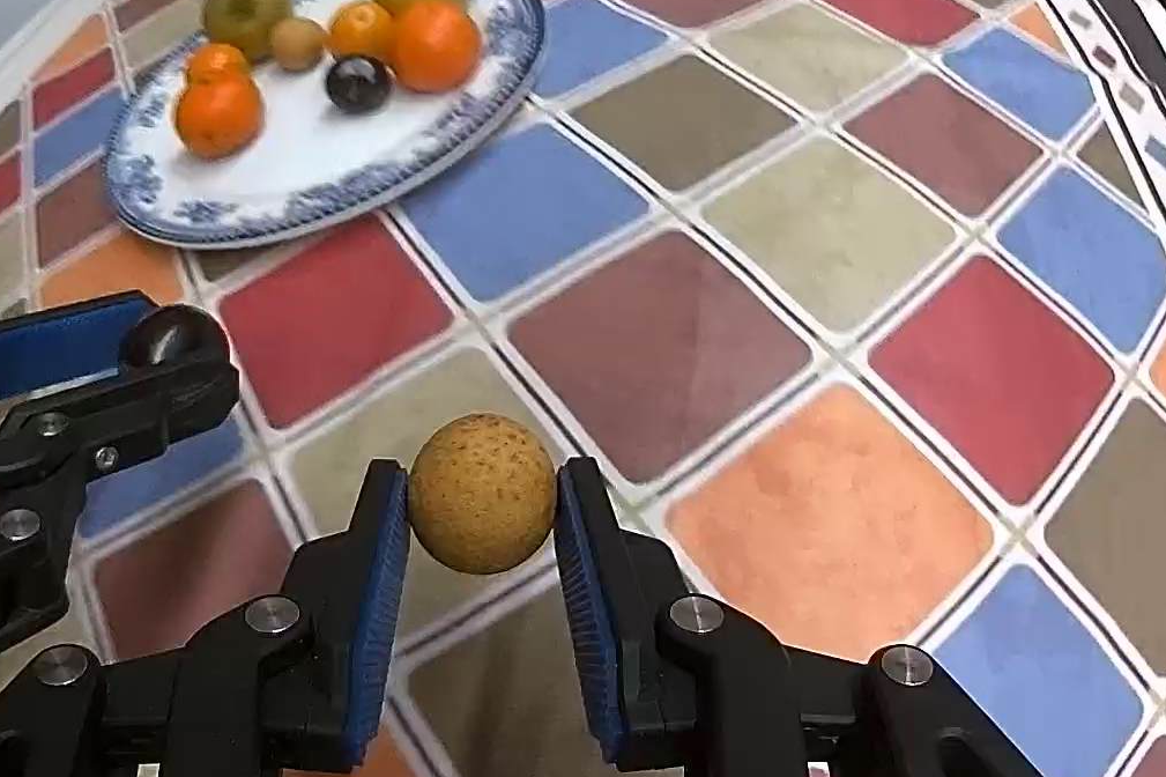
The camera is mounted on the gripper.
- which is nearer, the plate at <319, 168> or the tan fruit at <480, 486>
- The tan fruit.
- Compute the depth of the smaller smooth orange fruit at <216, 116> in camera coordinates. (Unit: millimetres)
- 283 mm.
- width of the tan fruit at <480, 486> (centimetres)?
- 2.4 cm.
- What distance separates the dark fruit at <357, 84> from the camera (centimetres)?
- 28.6 cm.
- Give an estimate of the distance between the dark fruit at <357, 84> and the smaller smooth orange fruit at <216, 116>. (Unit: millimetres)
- 62 mm.
